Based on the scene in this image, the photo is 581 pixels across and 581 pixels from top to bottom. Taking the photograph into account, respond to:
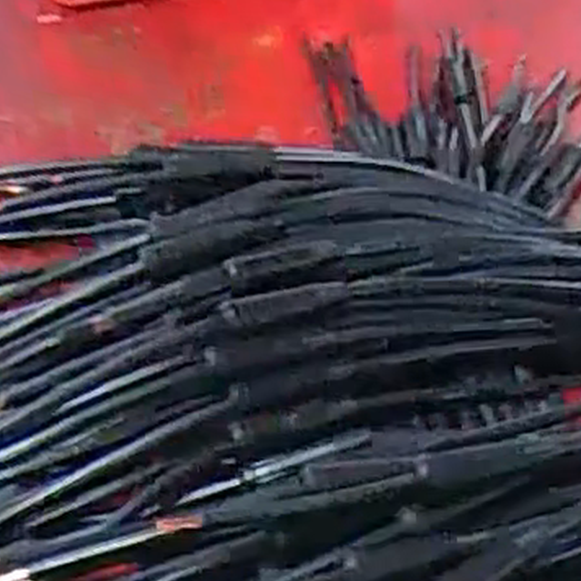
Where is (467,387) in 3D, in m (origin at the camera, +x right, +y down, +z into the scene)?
(0.104, 0.057, 0.607)

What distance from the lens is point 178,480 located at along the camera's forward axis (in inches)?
21.84

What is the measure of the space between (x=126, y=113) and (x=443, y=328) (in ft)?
1.47

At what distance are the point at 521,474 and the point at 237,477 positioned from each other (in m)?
0.15

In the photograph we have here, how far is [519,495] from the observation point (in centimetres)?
49.0

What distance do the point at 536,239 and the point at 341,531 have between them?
0.950 ft

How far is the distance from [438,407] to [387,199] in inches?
7.13

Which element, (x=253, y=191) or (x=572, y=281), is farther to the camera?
(x=253, y=191)

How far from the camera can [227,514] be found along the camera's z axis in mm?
497

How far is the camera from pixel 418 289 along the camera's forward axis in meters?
0.64

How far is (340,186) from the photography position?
29.44 inches

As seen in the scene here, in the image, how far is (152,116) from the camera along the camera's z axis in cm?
95.4

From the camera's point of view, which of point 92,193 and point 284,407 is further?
point 92,193

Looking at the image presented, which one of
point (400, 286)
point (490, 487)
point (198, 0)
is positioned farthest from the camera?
point (198, 0)

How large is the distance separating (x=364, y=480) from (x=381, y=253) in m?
0.21

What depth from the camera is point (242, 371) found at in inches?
22.76

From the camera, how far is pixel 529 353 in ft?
2.07

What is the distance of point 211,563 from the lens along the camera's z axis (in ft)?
1.62

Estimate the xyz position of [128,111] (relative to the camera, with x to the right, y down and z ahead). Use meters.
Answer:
(-0.139, -0.153, 0.965)

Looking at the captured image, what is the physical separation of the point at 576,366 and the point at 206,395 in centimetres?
23.1

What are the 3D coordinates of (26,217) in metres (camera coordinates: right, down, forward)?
(-0.189, -0.050, 0.798)

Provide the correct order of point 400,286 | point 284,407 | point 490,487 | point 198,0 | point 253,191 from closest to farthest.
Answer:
point 490,487
point 284,407
point 400,286
point 253,191
point 198,0

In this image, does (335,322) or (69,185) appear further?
(69,185)
